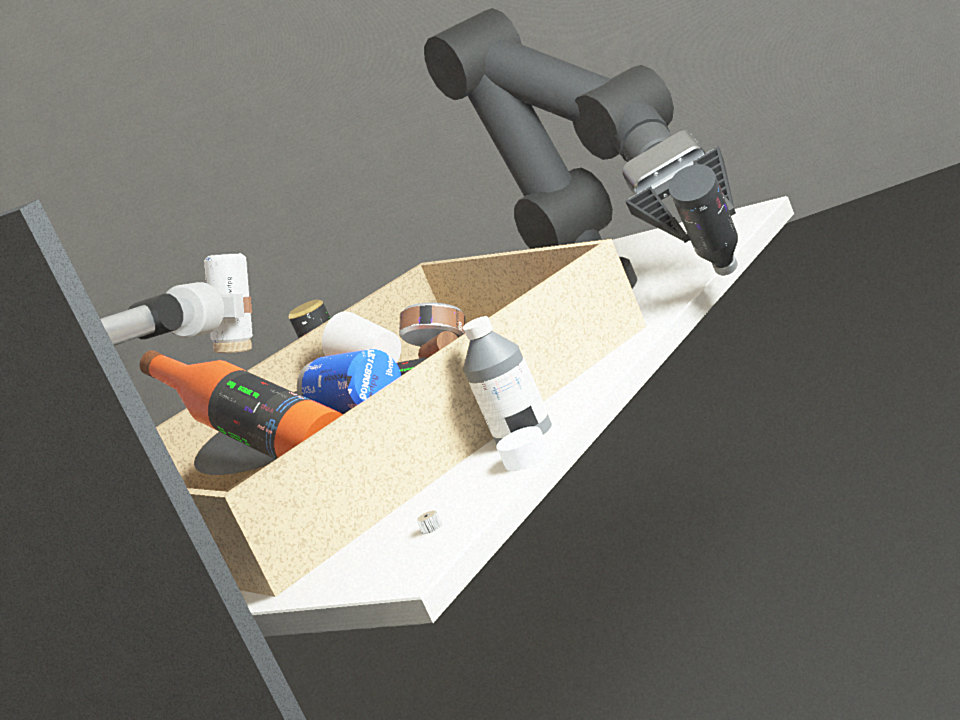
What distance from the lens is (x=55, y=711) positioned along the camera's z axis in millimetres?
1454

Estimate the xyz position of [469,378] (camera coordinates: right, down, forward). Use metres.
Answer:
(-0.012, 0.020, 1.718)

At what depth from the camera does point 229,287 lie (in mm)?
2289

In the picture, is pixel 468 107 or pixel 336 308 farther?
pixel 336 308

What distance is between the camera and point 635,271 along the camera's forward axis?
2.187 metres

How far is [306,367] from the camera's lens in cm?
184.3

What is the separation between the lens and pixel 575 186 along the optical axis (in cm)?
208.1

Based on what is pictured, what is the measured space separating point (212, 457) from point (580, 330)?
18.31 inches

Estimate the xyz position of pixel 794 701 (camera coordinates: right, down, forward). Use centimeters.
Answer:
(50.3, 54.7, 250.8)

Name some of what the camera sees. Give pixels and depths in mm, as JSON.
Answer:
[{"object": "can", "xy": [429, 322], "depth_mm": 1977}]

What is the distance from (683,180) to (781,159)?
10.610ft

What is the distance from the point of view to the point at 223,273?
2.286m

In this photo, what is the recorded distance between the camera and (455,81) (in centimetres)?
206.7

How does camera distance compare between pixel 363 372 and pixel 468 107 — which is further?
pixel 468 107

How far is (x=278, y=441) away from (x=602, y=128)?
2.027 ft

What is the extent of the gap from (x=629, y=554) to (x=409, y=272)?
1.246 meters

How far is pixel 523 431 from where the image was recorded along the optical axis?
1686 millimetres
